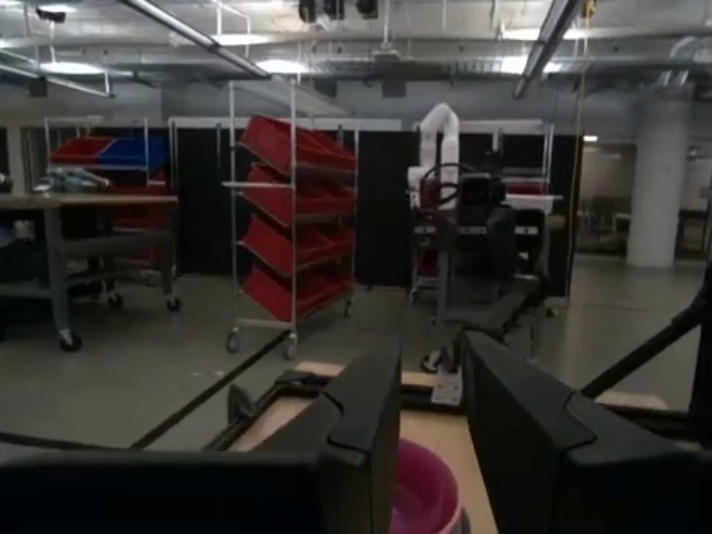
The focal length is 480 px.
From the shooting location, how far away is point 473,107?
536.0cm

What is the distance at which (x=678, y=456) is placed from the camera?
38 millimetres

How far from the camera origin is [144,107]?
19.566 feet

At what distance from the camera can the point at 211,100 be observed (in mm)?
5783

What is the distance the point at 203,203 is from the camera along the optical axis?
4.972 metres

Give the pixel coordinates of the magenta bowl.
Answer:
(417, 490)

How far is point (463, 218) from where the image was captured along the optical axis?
2.211 feet

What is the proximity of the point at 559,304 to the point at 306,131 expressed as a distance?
2557 millimetres

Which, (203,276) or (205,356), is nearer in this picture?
(205,356)

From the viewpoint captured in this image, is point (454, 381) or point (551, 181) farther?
point (551, 181)

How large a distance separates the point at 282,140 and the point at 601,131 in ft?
12.846

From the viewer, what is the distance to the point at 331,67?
5358 millimetres

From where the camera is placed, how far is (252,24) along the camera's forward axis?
5.039m

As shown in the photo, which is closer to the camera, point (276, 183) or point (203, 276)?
point (276, 183)

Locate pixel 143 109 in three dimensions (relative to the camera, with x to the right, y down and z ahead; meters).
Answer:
(-2.542, -1.896, 5.966)

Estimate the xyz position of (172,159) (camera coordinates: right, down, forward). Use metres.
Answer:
(-1.842, -1.087, 5.014)

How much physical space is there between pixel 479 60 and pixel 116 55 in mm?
4052

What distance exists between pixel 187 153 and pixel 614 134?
4.608 metres
